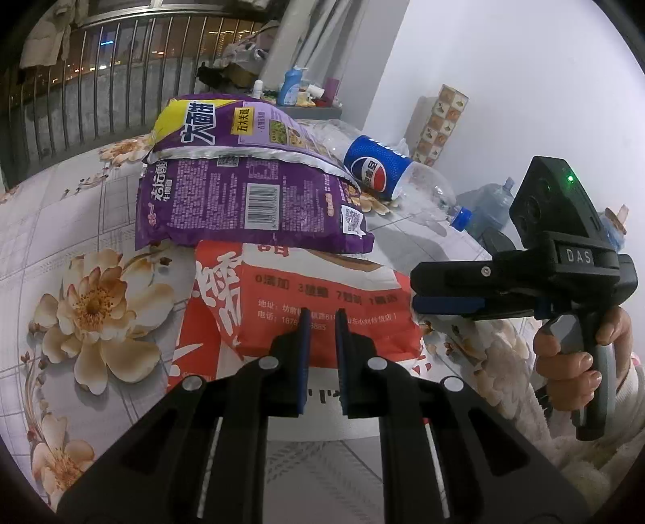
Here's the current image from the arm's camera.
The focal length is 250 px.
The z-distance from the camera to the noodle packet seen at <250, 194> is 17.1 cm.
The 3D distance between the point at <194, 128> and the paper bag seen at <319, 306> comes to 17.5 cm.
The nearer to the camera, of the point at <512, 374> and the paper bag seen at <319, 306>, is the paper bag seen at <319, 306>.
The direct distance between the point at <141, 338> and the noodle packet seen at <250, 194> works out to 12.5 cm.
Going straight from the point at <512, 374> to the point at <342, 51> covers 163.6 cm.
